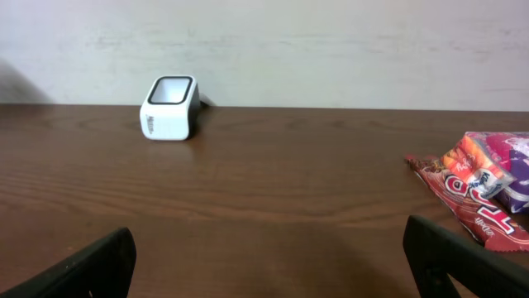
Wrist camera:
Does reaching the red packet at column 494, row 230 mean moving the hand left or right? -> Right!
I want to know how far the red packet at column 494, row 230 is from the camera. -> Looks like 10.9 inches.
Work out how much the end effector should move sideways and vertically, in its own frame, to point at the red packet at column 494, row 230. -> Go 9.5 inches to the right and 4.8 inches down.
